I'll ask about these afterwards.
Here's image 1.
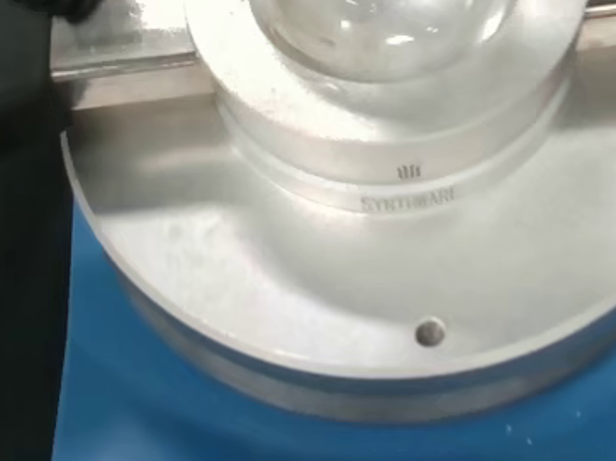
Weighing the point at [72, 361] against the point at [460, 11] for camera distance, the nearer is the point at [460, 11].
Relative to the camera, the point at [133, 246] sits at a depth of 22 centimetres.
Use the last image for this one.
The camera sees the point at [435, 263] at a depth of 21 centimetres.
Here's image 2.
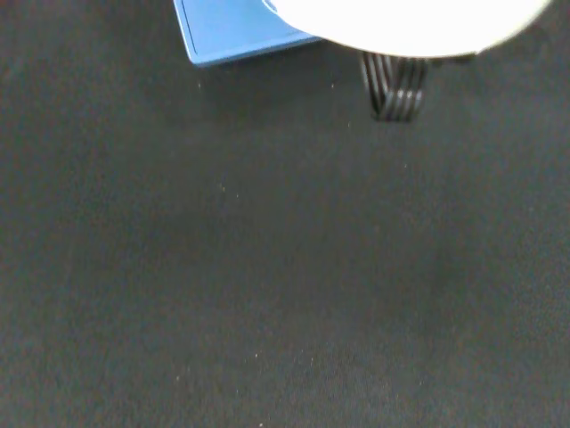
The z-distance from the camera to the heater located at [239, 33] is 25 centimetres.
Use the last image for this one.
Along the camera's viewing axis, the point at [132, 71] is 28 centimetres out.
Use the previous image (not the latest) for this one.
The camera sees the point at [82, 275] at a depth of 25 centimetres.
